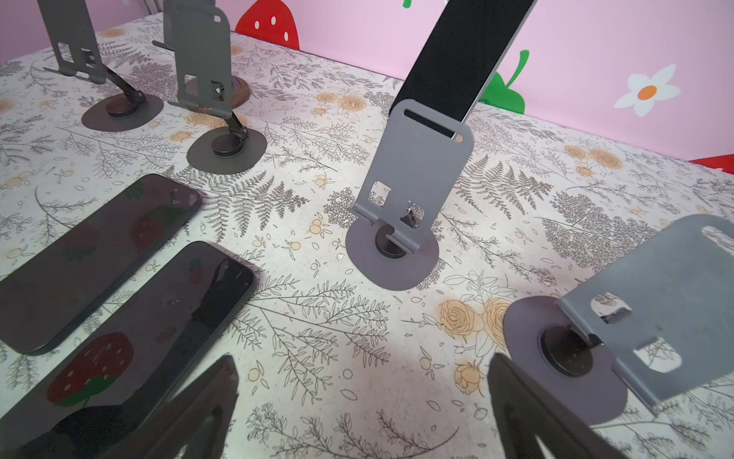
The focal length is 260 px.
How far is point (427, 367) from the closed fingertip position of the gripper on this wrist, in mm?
109

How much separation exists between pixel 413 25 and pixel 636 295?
1.464ft

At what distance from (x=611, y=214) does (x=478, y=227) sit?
0.163m

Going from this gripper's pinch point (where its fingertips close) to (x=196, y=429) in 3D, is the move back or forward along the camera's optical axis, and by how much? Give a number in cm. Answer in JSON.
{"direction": "back", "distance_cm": 2.0}

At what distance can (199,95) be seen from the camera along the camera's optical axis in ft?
0.823

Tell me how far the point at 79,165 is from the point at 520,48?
22.78 inches

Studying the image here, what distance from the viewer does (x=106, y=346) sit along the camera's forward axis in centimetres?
17.0

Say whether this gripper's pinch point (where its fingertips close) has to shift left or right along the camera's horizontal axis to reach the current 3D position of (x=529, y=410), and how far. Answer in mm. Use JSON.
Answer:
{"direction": "right", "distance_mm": 47}

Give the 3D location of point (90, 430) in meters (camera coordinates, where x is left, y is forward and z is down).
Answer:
(0.152, 0.144, 0.109)

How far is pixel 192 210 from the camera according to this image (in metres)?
0.238

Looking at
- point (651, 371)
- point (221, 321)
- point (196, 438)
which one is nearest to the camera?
point (196, 438)

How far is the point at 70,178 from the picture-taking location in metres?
0.259

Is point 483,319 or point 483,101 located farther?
point 483,101

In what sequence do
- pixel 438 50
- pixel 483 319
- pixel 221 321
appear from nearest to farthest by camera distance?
pixel 221 321 → pixel 483 319 → pixel 438 50

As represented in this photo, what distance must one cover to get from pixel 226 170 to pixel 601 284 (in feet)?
1.073

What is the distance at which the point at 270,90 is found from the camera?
1.272 ft

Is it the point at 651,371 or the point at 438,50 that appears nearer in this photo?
the point at 651,371

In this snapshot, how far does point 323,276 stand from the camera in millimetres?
218

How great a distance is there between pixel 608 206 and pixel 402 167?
0.281 metres

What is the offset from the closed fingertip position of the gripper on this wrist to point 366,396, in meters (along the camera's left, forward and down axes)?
(-0.004, 0.075, 0.056)

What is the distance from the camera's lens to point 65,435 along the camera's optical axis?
0.142 m

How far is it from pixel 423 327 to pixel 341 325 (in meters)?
0.063

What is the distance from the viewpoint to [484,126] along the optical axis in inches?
14.81

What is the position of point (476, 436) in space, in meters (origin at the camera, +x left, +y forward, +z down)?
(-0.071, 0.161, 0.125)

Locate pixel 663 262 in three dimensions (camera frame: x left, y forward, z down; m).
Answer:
(-0.158, 0.134, 0.020)

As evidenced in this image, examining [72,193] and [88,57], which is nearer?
[72,193]

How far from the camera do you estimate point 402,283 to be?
0.715 ft
